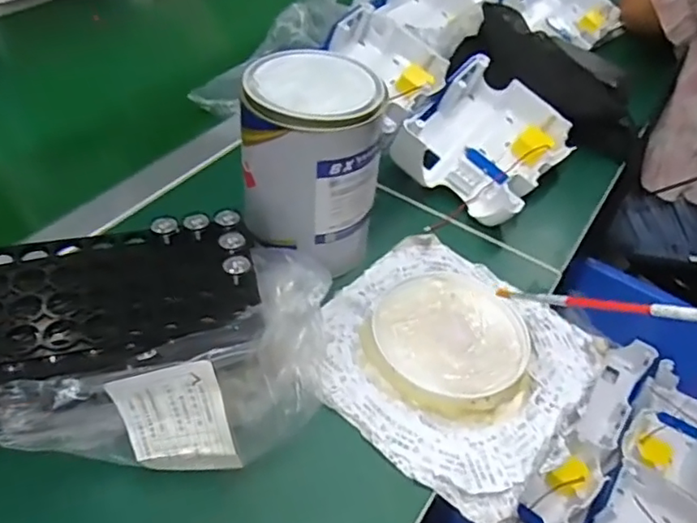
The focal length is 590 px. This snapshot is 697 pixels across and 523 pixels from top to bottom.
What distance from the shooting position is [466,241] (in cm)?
56.3

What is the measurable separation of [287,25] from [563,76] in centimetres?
32.2

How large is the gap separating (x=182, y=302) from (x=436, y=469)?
19.6cm

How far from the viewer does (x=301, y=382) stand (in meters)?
0.378

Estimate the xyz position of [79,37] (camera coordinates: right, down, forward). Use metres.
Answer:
(-0.462, -0.385, 1.017)

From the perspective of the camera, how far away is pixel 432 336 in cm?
45.3

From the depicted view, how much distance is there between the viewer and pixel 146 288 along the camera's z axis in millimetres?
382

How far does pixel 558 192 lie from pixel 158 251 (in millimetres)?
433

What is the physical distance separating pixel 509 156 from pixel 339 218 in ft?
0.881

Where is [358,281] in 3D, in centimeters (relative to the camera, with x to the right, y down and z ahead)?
(0.8, 1.7, 50.0)

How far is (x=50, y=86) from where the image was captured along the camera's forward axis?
1037 mm

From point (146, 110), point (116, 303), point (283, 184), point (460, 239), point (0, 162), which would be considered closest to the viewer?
point (116, 303)

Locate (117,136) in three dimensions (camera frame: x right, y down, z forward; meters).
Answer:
(-0.456, -0.247, 1.165)

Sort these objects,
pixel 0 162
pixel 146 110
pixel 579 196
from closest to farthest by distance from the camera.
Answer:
1. pixel 579 196
2. pixel 0 162
3. pixel 146 110

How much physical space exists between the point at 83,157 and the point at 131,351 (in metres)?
0.914

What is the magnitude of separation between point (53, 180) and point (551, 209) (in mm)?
927

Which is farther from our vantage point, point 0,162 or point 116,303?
point 0,162

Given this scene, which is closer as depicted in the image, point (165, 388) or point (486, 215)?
point (165, 388)

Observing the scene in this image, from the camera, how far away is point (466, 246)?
0.562 metres

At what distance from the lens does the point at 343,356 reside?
0.440 m

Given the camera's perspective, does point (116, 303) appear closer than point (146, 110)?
Yes

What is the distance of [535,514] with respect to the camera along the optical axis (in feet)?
2.075

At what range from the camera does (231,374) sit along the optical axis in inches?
14.94
